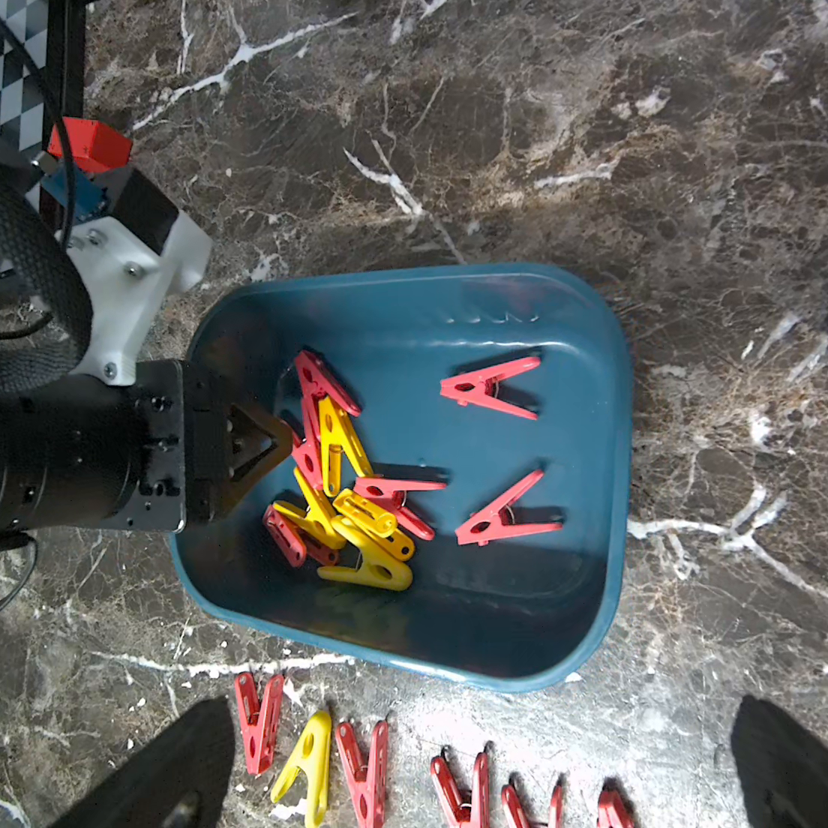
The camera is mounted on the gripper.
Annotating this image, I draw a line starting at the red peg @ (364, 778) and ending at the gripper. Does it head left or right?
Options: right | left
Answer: right
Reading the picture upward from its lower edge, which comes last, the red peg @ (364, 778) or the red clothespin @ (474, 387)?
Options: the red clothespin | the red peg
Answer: the red clothespin
